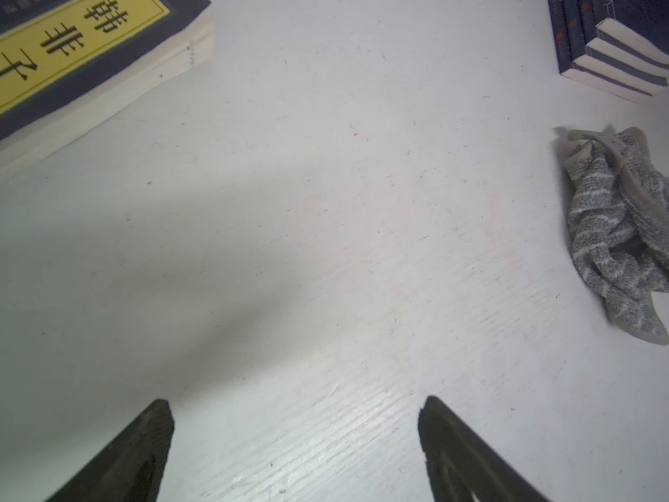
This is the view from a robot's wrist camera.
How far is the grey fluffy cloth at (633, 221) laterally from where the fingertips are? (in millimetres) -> right: 261
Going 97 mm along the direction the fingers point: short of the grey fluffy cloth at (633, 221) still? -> Yes.
